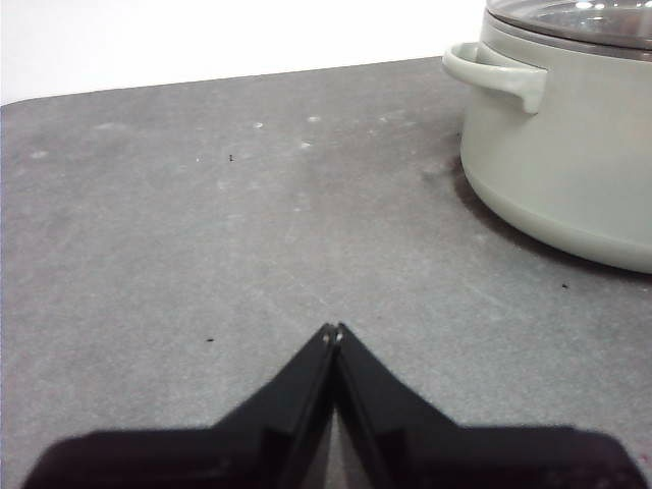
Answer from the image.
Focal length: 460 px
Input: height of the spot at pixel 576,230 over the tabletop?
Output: 3.7 centimetres.
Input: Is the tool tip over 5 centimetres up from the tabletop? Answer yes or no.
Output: Yes.
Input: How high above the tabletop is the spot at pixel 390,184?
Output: 0.0 centimetres.
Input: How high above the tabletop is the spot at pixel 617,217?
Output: 5.2 centimetres.
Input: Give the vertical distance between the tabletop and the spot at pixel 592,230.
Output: 4.0 centimetres.
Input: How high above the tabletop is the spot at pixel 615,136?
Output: 9.6 centimetres.
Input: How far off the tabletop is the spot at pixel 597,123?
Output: 10.0 centimetres.
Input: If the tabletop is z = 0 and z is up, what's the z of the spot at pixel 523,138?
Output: 8.0 centimetres.
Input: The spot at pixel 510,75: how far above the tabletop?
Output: 11.9 centimetres.
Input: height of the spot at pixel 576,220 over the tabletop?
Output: 4.3 centimetres.
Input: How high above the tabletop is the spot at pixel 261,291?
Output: 0.0 centimetres.
